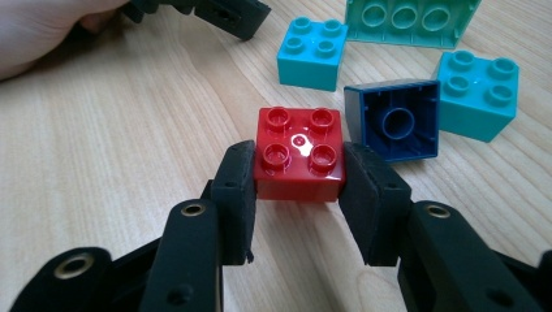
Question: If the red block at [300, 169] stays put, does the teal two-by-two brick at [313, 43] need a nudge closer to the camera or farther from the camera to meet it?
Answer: closer

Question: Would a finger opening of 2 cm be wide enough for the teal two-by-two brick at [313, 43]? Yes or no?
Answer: no

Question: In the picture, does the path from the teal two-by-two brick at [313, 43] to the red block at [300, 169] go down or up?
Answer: down

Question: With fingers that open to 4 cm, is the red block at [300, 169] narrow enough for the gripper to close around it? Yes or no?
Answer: yes

